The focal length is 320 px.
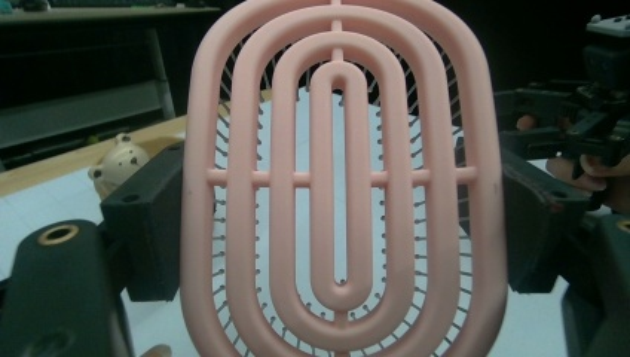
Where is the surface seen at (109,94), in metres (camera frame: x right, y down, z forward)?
(-1.014, -0.416, 1.573)

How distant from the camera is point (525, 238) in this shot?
0.07m

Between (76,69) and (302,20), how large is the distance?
1.79 m

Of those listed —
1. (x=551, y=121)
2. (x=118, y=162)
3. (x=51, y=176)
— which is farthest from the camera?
(x=51, y=176)

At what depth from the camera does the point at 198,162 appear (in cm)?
7.3

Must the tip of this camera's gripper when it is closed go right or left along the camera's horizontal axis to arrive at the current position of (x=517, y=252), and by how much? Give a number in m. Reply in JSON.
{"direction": "right", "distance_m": 0.040}

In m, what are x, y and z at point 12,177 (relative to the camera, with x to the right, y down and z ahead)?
(-0.357, -0.002, 0.377)

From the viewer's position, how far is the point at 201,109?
0.244ft

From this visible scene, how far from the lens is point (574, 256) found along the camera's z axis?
64 millimetres

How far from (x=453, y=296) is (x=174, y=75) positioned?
191.0 centimetres

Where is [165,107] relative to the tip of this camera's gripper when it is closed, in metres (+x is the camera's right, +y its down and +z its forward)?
(-0.819, -0.382, 1.637)

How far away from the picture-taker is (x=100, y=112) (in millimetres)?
1567

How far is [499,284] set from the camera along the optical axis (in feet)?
0.23

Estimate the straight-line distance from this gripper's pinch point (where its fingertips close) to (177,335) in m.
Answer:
0.17

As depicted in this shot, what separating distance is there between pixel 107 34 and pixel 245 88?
5.967 feet

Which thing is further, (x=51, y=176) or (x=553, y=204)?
(x=51, y=176)

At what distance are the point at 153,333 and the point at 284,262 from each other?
188 millimetres

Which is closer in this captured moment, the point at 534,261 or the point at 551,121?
the point at 534,261

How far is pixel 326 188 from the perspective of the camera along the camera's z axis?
0.07m

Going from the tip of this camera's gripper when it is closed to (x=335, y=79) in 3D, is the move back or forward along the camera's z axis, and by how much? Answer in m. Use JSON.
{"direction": "back", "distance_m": 0.030}

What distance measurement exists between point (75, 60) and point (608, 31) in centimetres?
180.6

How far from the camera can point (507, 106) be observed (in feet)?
1.04

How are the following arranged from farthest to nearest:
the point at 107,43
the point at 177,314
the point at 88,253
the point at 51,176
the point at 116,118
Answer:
the point at 116,118, the point at 107,43, the point at 51,176, the point at 177,314, the point at 88,253

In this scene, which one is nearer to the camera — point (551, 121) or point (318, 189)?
point (318, 189)

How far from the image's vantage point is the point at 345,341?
2.82 inches

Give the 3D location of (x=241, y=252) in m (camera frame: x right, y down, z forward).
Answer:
(-0.016, 0.016, 0.071)

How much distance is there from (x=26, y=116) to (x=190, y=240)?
1.77 metres
